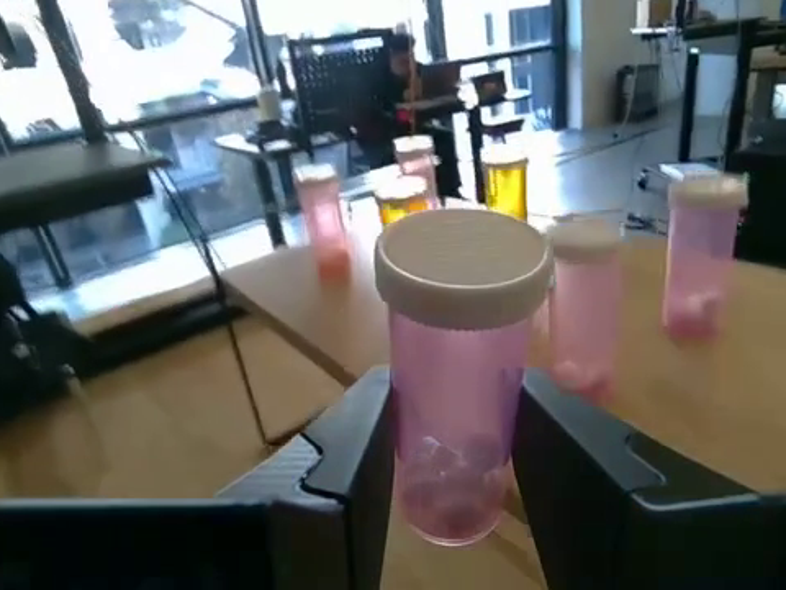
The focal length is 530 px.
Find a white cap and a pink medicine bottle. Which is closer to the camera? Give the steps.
White cap: pixel (464, 259), depth ≈ 7.8 cm
Pink medicine bottle: pixel (583, 238), depth ≈ 16.8 cm
Depths: 7.8 < 16.8
Answer: white cap
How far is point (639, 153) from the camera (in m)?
4.055
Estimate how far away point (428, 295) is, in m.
0.075
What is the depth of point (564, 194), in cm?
341.0
